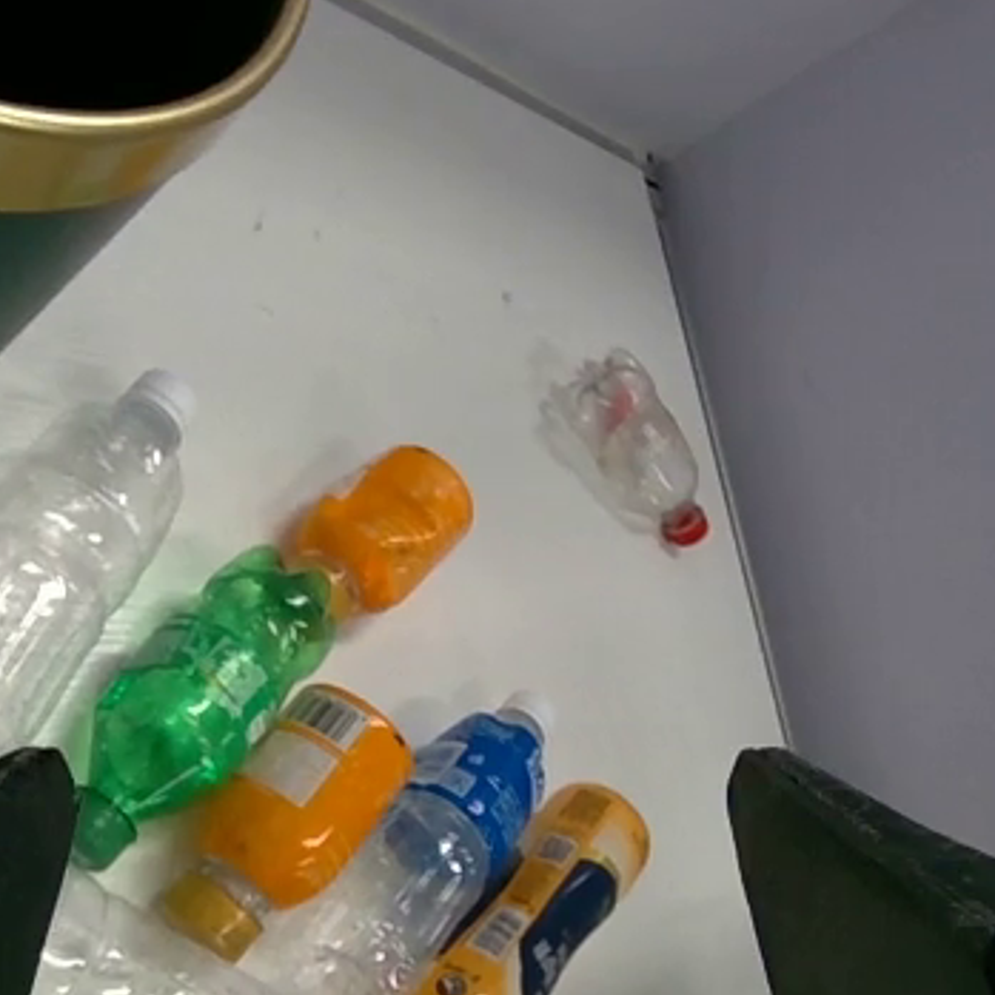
Give me the side offset to the green bottle at (x=183, y=714), measured from the fingertips. -> 3.7 in to the left
The orange bottle at (x=283, y=828) is on the left or the right of the end effector? -> left
